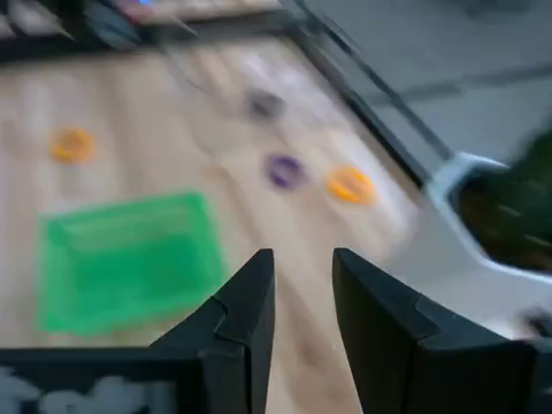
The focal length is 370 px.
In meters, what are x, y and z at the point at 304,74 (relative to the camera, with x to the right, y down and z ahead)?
(0.049, -0.230, 0.646)

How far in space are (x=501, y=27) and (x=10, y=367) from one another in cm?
384.7

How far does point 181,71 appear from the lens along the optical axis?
0.604m

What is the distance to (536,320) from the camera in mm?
405

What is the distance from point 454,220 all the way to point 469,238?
0.030 meters

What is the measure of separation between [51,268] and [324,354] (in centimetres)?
26.2

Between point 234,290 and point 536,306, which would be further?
point 536,306

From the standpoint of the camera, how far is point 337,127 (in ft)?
1.869

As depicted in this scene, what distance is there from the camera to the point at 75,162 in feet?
1.519

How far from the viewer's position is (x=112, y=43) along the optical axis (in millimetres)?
601

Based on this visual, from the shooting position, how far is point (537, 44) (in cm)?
291.2

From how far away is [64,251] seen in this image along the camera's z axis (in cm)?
36.0

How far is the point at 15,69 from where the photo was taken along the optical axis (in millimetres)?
558

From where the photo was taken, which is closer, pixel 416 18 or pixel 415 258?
pixel 415 258

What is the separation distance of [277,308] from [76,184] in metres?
0.279

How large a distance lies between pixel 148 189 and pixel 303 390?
28.3 cm

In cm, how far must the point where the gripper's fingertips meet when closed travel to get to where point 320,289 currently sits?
30.3

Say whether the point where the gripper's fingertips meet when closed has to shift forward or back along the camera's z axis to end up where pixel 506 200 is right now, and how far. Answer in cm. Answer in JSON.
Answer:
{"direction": "forward", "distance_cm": 18.1}

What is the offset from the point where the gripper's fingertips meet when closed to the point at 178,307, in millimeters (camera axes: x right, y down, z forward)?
(-96, 71, 219)

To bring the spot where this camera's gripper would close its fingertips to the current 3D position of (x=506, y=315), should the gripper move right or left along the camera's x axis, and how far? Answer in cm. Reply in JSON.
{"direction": "right", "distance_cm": 18.6}

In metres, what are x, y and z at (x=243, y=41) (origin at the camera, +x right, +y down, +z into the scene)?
(-0.061, -0.304, 0.687)

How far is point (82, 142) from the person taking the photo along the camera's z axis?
18.85 inches

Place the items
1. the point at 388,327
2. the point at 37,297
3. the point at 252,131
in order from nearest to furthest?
1. the point at 388,327
2. the point at 37,297
3. the point at 252,131

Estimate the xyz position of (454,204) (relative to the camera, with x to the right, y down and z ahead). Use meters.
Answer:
(0.158, -0.003, 0.329)

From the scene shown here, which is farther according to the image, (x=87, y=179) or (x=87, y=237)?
(x=87, y=179)

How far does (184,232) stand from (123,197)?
92 millimetres

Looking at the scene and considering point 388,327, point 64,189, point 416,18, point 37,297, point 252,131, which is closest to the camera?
point 388,327
